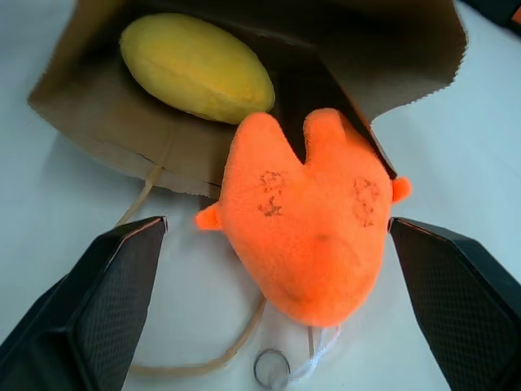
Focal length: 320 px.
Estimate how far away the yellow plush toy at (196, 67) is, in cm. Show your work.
True size ≈ 9.6 cm
Edges: (121, 38), (274, 97)
Size in pixels = √((274 − 121)² + (97 − 38)²) = 164 px
Distance from the camera = focal length × true size ÷ size in pixels = 320 × 9.6 ÷ 164 = 18.7 cm
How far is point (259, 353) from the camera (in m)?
0.15
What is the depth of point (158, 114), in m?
0.19
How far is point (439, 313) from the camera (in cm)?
7.5
